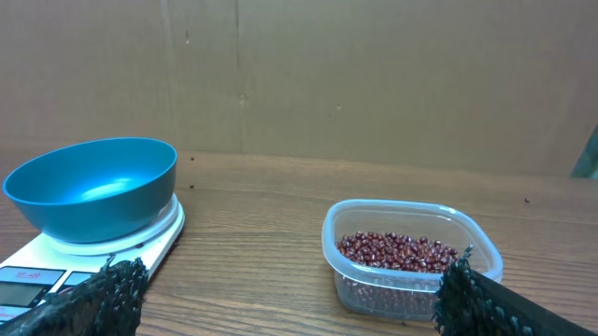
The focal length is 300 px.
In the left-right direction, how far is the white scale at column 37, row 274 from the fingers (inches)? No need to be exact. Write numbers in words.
left ten inches
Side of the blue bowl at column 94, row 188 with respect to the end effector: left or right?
left
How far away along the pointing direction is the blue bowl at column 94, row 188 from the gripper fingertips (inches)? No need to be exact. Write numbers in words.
eleven inches
